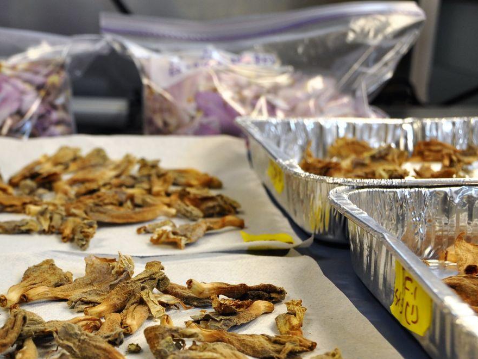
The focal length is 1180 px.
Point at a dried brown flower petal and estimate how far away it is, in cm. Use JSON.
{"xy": [255, 342], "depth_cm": 56.6}
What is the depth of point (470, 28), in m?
1.208
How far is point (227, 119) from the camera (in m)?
0.988
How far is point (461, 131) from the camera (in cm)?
87.4
